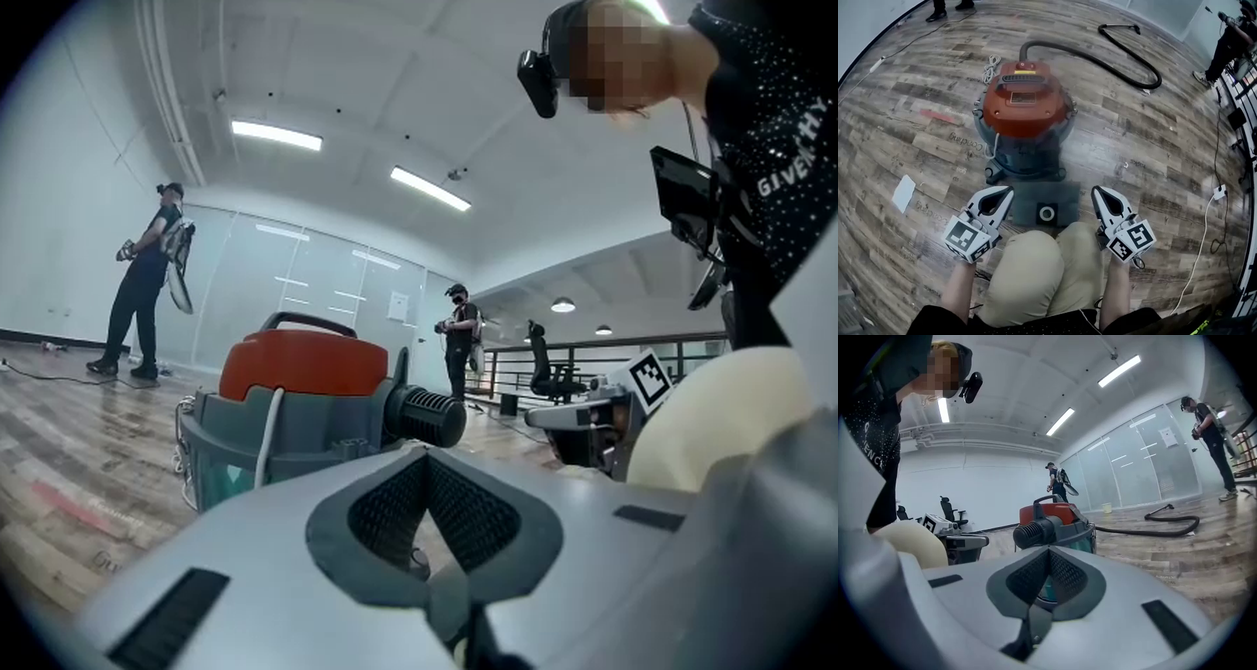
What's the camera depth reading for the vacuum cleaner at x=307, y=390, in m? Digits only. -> 0.2
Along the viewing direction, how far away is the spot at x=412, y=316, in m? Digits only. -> 3.8
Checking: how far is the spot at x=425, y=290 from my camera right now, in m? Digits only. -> 3.9
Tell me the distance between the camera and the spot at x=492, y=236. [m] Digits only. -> 4.0
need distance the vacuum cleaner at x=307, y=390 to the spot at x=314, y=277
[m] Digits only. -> 3.3
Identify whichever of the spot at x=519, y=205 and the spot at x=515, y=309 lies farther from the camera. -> spot at x=515, y=309
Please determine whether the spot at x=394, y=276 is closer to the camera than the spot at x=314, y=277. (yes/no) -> no
